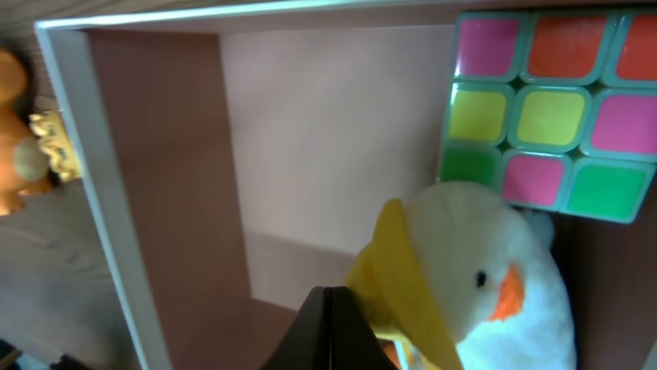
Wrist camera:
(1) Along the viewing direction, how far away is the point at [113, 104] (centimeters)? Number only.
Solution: 13.5
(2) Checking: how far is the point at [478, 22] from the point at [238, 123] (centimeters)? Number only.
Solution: 14.9
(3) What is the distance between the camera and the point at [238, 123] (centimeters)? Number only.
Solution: 20.5
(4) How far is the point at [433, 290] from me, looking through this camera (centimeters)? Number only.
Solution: 8.5
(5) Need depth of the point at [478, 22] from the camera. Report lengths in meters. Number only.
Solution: 0.091
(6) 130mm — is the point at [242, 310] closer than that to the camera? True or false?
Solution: false
